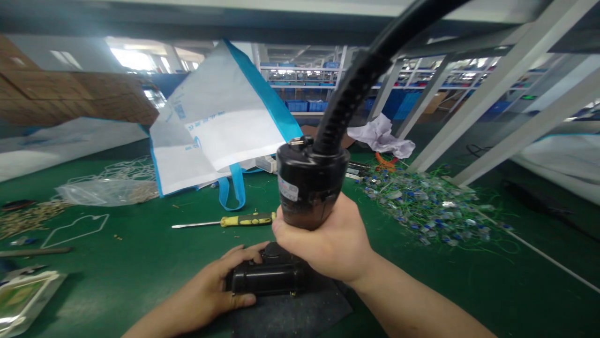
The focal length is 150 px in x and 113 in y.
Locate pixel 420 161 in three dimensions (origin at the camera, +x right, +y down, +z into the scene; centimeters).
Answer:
(36.3, -2.8, 42.2)

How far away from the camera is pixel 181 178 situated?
42.4cm

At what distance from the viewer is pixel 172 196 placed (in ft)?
1.293

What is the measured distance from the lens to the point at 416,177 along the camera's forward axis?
401mm

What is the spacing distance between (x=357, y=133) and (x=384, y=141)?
0.517ft

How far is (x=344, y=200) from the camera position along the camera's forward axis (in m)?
0.118

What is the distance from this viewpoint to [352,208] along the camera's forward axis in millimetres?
117

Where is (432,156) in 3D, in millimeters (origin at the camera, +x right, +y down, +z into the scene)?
(374, -47, 399)

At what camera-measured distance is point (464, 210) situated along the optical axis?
0.346 m

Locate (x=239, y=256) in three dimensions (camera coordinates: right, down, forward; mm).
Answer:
(-72, 154, 197)

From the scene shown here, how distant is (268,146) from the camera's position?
38.8 cm

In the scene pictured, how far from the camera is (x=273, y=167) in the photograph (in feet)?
1.552

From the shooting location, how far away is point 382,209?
1.222ft
